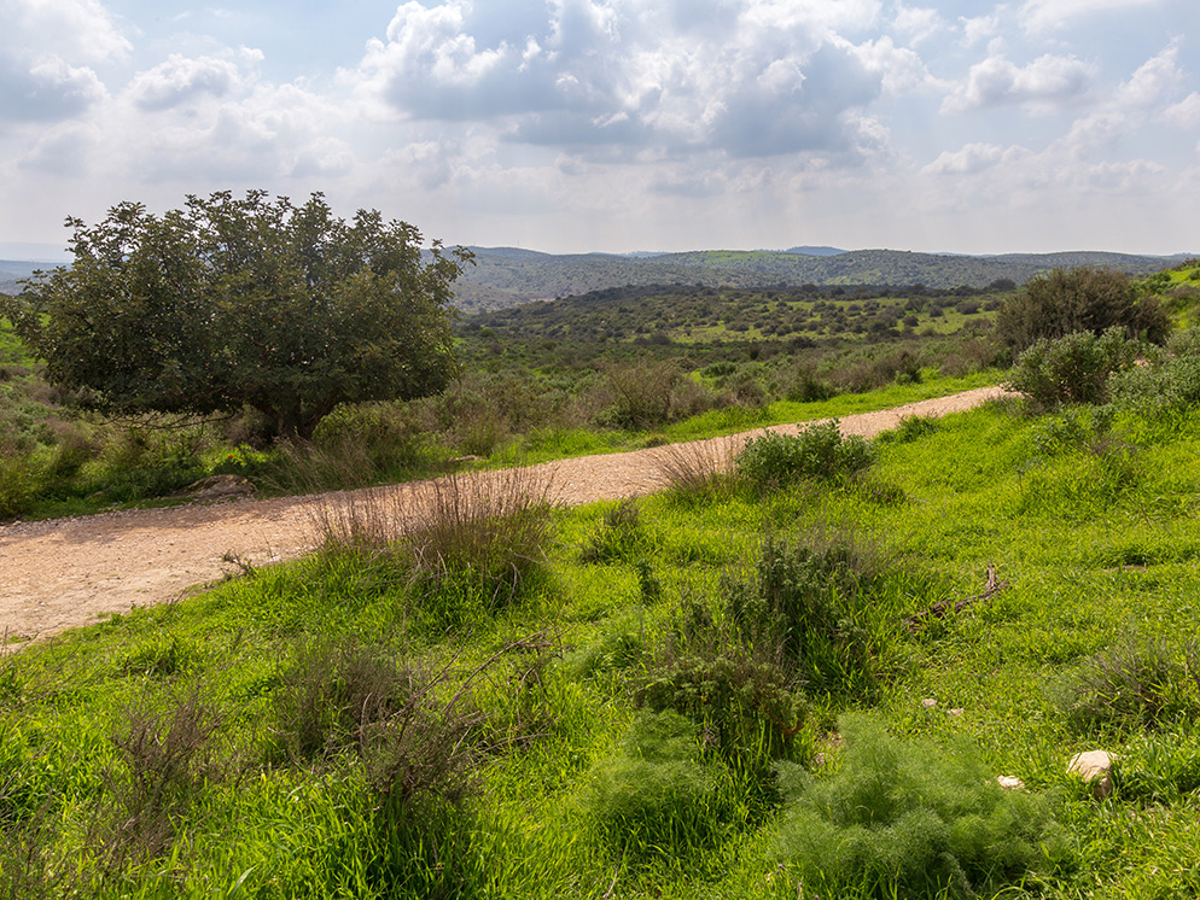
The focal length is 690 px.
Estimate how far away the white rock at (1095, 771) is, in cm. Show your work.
Opposite edges: (1067, 771), (1112, 771)
True size ≈ 17.5 cm
Size in the image = 1112 − 1067 = 45 px
Distance from the camera = focal length × true size / size in the image = 690 × 17.5 / 45 = 268.3 cm
